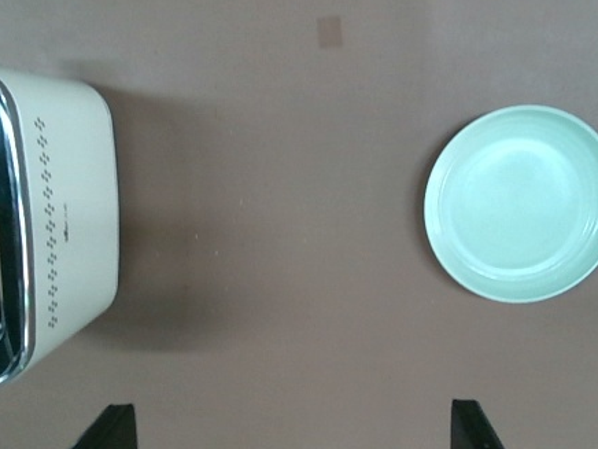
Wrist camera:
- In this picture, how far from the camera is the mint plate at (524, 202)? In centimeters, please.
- Looks like 53.4 centimeters.
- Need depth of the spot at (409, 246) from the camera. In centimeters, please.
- 55.8 centimeters.
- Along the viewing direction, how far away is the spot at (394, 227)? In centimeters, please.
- Maybe 55.6 centimeters.
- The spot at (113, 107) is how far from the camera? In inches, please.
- I'd say 21.9 inches.
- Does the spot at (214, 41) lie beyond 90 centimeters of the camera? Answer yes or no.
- no
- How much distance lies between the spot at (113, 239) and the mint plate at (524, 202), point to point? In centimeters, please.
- It's about 42.3 centimeters.
